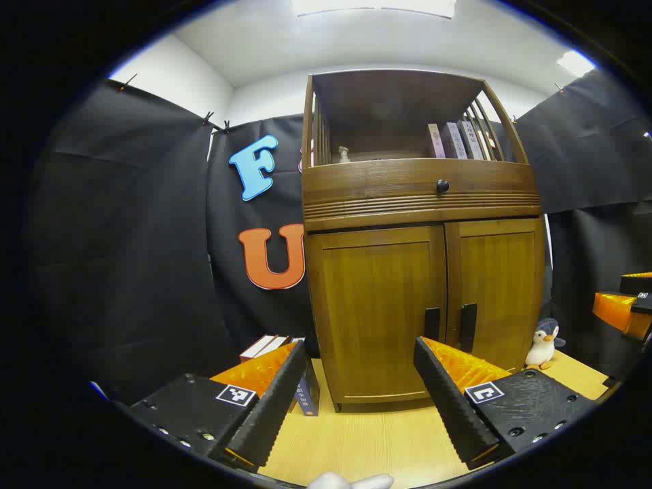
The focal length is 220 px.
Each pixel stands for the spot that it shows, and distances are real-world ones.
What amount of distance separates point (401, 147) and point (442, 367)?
2.855ft

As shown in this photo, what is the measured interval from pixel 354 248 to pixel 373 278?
7.4 cm

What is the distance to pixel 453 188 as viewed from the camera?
0.368 metres

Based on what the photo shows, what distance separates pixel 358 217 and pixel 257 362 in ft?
1.120

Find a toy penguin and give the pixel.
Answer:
[543, 343]

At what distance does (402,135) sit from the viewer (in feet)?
2.491

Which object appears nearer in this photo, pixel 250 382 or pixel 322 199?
pixel 250 382

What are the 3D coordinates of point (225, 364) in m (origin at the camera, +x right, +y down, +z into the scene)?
(-0.514, 0.637, 0.818)

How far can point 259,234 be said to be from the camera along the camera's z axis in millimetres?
934

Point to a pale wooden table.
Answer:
[371,442]

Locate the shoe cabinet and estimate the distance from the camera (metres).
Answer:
(423, 272), 0.387 metres

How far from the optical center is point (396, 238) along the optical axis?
395 millimetres

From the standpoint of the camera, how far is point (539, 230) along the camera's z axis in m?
0.314

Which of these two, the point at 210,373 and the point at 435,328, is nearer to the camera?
the point at 435,328

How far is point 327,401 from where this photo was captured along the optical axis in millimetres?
522

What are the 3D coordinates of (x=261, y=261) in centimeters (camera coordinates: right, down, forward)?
(-28.5, 8.1, 92.8)

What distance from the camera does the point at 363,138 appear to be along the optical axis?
0.778 metres

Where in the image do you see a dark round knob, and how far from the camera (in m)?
[442, 185], 0.358 m

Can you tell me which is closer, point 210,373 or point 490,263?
point 490,263

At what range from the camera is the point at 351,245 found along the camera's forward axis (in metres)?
0.411

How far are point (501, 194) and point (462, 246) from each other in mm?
167
